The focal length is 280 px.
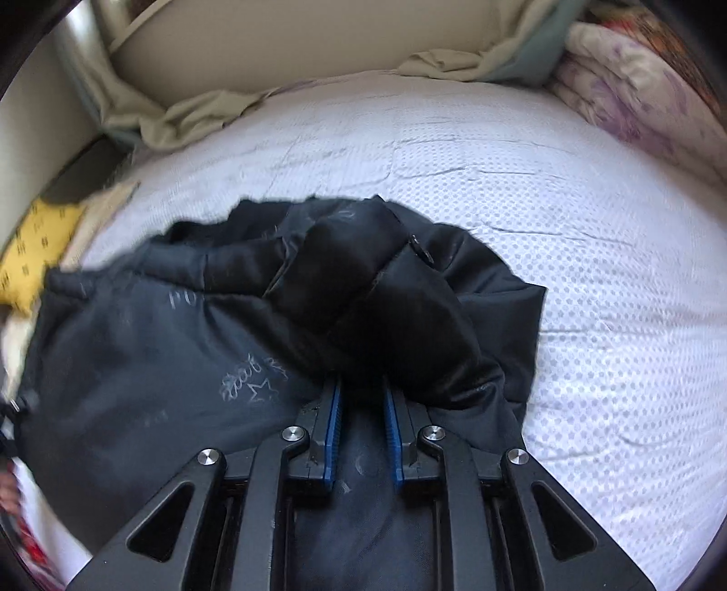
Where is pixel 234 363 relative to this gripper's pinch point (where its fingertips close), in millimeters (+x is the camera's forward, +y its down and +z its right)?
(4, -9, -66)

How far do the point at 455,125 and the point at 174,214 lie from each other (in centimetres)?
38.7

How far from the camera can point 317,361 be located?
0.12 meters

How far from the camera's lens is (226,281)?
158 mm

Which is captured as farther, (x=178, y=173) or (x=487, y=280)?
(x=178, y=173)

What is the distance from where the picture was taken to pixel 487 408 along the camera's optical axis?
94mm

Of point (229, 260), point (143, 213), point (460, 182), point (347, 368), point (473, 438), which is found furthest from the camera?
point (143, 213)

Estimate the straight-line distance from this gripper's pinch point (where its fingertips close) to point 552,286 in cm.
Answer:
12.4

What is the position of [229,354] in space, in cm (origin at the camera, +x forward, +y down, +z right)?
(13.7, 2.3, -6.9)

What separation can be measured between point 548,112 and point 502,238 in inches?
13.84

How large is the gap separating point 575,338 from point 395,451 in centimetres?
11.8

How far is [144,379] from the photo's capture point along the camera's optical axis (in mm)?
133

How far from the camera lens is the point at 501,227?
0.551ft

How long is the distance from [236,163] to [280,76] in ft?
1.62

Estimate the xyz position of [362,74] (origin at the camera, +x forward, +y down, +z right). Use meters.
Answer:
(0.531, -0.608, 0.008)

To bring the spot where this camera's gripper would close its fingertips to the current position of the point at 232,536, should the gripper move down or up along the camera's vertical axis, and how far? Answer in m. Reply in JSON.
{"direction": "down", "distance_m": 0.017}

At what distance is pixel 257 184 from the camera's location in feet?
0.92

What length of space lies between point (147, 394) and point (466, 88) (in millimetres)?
608

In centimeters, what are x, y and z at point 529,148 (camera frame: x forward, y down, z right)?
(21.9, -17.1, 18.0)

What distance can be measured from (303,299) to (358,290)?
0.02 m

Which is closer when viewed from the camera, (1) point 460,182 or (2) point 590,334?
(2) point 590,334

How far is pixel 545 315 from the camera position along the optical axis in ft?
0.42

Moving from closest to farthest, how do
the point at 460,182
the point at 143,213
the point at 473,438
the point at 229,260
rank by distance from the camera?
the point at 473,438 < the point at 229,260 < the point at 460,182 < the point at 143,213

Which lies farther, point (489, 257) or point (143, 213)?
point (143, 213)

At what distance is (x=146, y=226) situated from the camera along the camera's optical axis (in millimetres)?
332

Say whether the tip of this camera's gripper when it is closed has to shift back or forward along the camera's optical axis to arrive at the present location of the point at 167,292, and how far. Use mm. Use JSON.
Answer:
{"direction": "forward", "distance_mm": 40}

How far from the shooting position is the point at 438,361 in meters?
0.10
